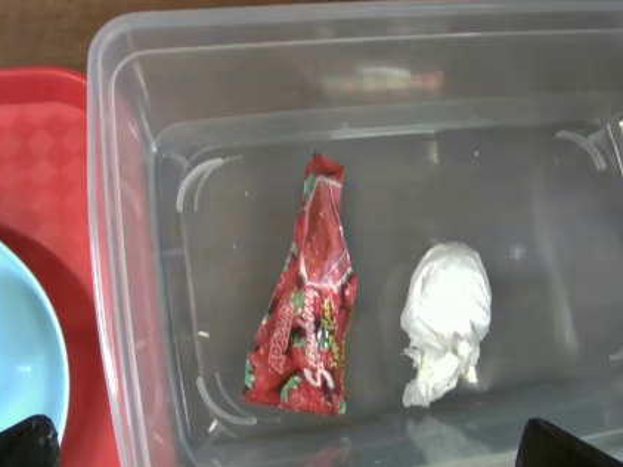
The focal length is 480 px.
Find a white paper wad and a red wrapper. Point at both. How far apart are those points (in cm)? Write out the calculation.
White paper wad: at (448, 319), depth: about 24.1 cm
Red wrapper: at (307, 296), depth: about 25.3 cm
Offset in the image plane: about 7.1 cm
Depth offset = 25.3 - 24.1 = 1.2 cm
Straight-line distance = sqrt(offset in the image plane^2 + depth offset^2) = sqrt(7.1^2 + 1.2^2) = 7.2 cm
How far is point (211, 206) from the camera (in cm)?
26.7
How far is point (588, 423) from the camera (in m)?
0.256
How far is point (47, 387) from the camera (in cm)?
23.6
